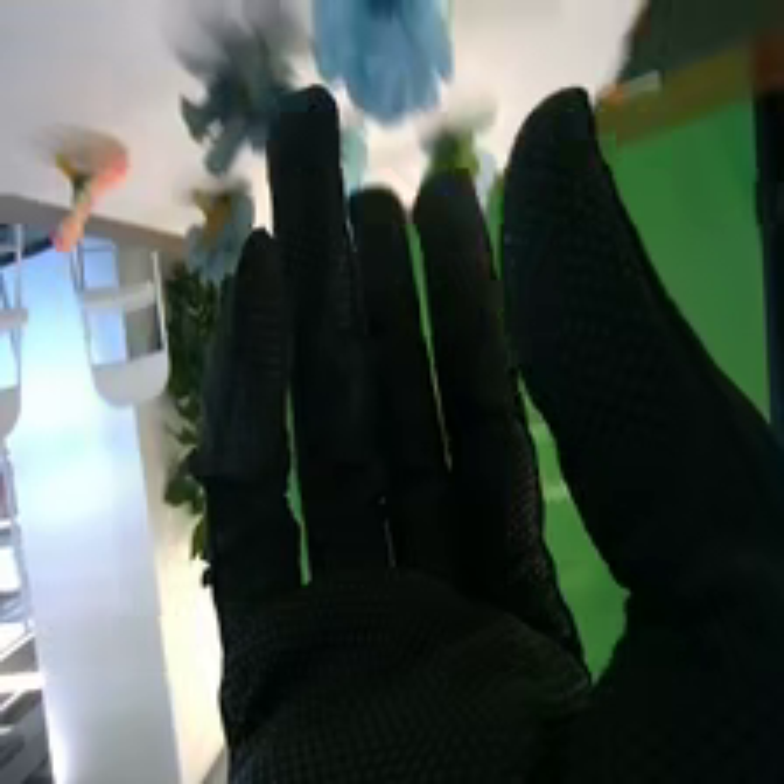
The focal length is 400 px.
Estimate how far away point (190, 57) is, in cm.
14.2
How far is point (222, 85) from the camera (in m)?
0.15
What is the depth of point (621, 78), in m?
0.25
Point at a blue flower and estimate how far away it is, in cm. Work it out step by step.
Position in the image: (393, 57)
Edges: (320, 61), (449, 61)
Span in pixels = 449 - 320 = 129 px
Actual span: about 4.2 cm
Depth = focal length * actual span / span in pixels = 400 * 4.2 / 129 = 13.0 cm
